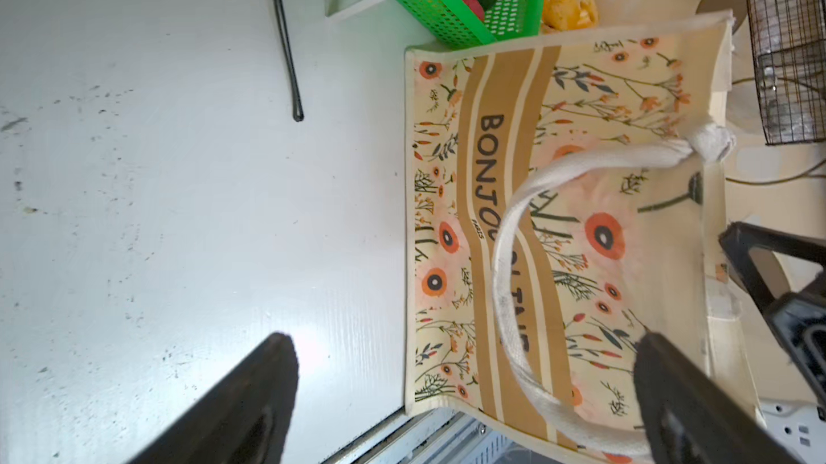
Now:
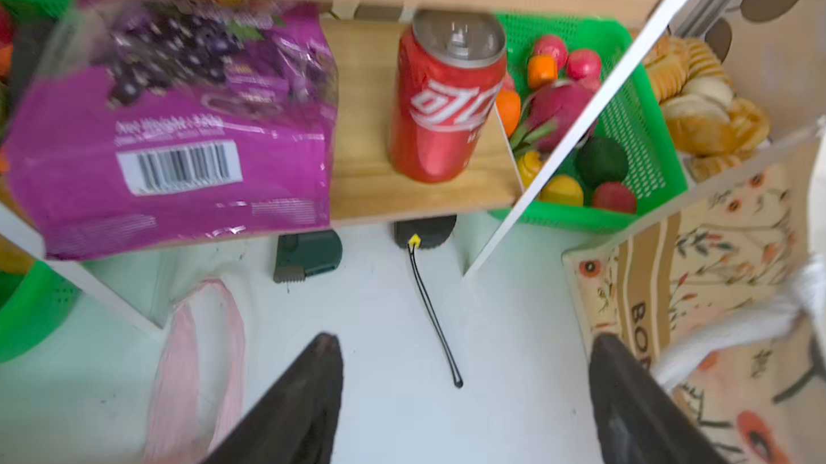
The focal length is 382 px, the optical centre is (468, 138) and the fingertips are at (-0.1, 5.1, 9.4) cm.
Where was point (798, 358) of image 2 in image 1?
[677, 185]
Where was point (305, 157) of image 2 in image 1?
out of view
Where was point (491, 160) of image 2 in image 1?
out of view
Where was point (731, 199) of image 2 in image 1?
[619, 50]
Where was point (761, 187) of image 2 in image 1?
[652, 49]
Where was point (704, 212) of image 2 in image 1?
[588, 54]
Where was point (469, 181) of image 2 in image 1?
out of view
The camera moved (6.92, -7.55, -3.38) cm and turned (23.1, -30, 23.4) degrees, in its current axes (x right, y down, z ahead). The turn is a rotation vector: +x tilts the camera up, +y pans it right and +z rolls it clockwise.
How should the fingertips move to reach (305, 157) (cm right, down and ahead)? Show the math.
In image 1: out of view, so can't triangulate
Estimated depth: about 21.1 cm
Right of the camera = (x - centre x) * depth / focal length = (305 - 468) * 21.1 / 382 = -9.0 cm
Down from the camera = (y - centre y) * depth / focal length = (157 - 138) * 21.1 / 382 = 1.0 cm
From the fingertips = (right, down, depth) - fingertips = (-9.0, 1.0, 21.1) - (-0.1, 5.1, 9.4) = (-8.9, -4.1, 11.7) cm
Between the fingers? no
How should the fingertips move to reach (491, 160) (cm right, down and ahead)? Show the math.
In image 1: out of view, so can't triangulate
Estimated depth: about 31.5 cm
Right of the camera = (x - centre x) * depth / focal length = (491 - 468) * 31.5 / 382 = 1.9 cm
Down from the camera = (y - centre y) * depth / focal length = (160 - 138) * 31.5 / 382 = 1.8 cm
From the fingertips = (right, down, depth) - fingertips = (1.9, 1.8, 31.5) - (-0.1, 5.1, 9.4) = (2.0, -3.3, 22.1) cm
Between the fingers? no
